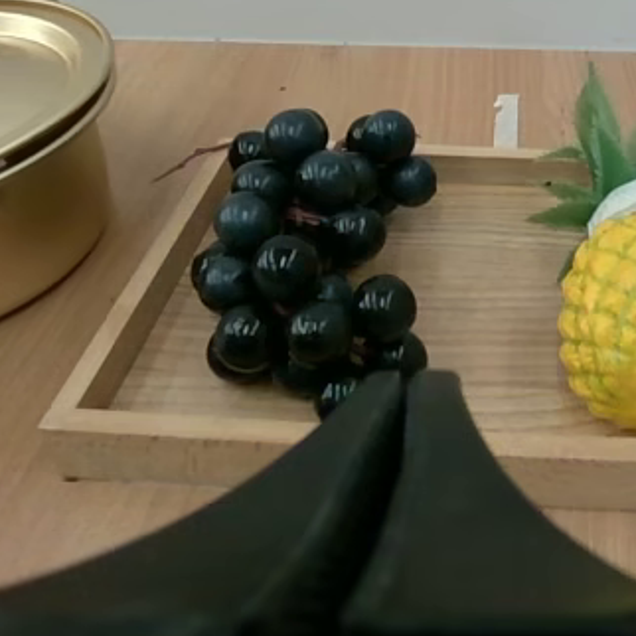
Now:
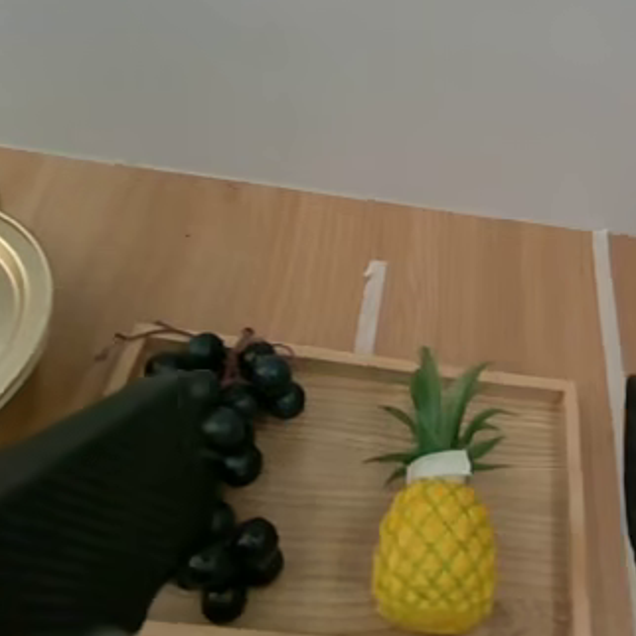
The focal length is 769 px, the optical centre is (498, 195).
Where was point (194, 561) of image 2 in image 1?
[297, 325]
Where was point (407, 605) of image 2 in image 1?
[625, 350]
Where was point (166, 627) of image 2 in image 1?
[263, 425]
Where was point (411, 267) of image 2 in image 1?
[550, 96]
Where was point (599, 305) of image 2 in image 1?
out of view
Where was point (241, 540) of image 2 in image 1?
[362, 302]
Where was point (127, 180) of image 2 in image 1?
[213, 53]
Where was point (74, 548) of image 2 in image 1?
on the gripper
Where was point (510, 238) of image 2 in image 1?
out of view
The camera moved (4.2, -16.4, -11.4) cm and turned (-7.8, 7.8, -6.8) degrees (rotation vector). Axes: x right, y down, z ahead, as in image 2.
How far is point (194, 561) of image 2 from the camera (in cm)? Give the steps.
In image 1: (297, 325)
Lens distortion: small
Corrected for the turn = (297, 325) rotated by (7.8, -7.8, 6.8) degrees = (175, 191)
Parallax in y = 191 − 561 = -370 px
Pixels from centre = 191 − 195 = -4 px
Depth = (focal length × move down − pixels from centre × move ahead) / parallax = (769 × (-16.4) − (-4) × (-11.4)) / (-370) = (-12611.6 − 45.6) / (-370) = -12657.2 / (-370) = 34.2 cm
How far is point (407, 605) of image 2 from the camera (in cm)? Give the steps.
In image 1: (625, 350)
Lens distortion: small
Corrected for the turn = (625, 350) rotated by (7.8, -7.8, 6.8) degrees = (505, 250)
Parallax in y = 250 − 605 = -355 px
Pixels from centre = 250 − 195 = 55 px
Depth = (focal length × move down − pixels from centre × move ahead) / parallax = (769 × (-16.4) − 55 × (-11.4)) / (-355) = (-12611.6 − (-627)) / (-355) = -11984.6 / (-355) = 33.8 cm
